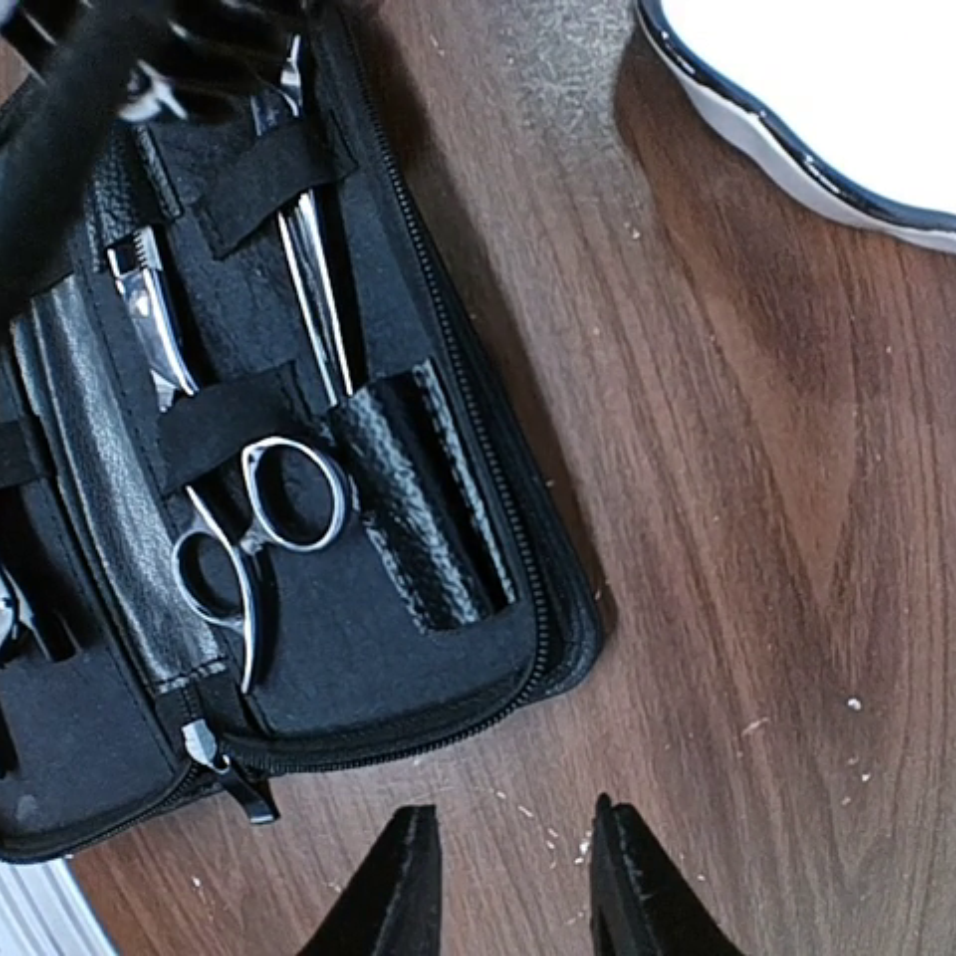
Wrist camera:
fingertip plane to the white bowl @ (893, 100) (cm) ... 4
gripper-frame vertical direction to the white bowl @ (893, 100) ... up
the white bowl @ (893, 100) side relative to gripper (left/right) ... right
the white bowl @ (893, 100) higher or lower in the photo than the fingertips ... higher
